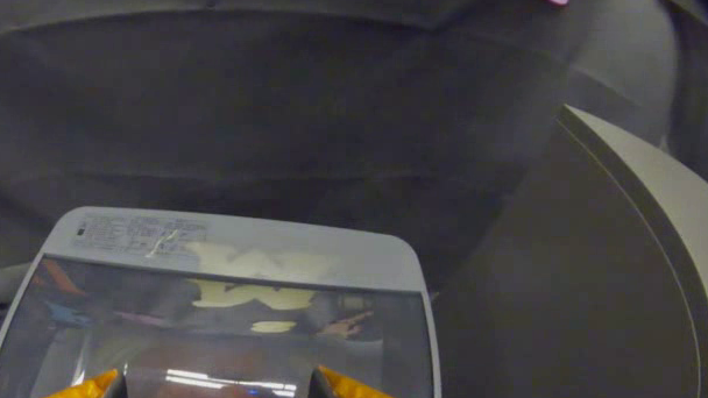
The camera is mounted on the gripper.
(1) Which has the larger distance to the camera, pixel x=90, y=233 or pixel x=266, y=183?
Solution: Pixel x=266, y=183.
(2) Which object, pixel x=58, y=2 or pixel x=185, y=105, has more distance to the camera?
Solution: Pixel x=185, y=105.
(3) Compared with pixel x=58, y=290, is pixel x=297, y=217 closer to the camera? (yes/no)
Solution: No.
